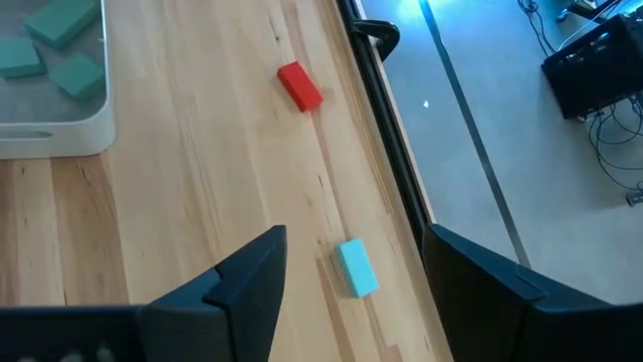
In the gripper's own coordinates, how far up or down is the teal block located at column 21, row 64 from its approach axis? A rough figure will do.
5 centimeters up
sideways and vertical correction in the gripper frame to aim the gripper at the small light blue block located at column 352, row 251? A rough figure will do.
2 centimeters right / 15 centimeters down
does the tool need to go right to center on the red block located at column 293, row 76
No
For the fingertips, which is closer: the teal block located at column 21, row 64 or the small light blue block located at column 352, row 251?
The small light blue block
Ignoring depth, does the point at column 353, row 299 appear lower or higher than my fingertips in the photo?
Lower
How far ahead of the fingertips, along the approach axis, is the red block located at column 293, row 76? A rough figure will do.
33 centimeters
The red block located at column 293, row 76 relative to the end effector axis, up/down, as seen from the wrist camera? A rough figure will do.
3 centimeters up
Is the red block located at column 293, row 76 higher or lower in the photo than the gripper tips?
Higher
